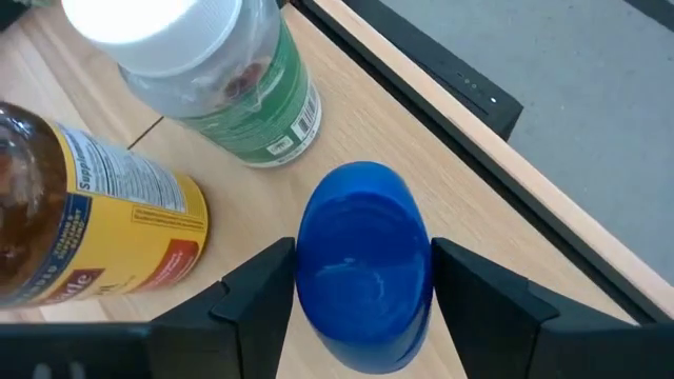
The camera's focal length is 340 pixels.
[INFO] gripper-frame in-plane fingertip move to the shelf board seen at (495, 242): Right 7.2 centimeters / down 3.1 centimeters.
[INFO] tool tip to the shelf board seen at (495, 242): 9.9 centimeters.
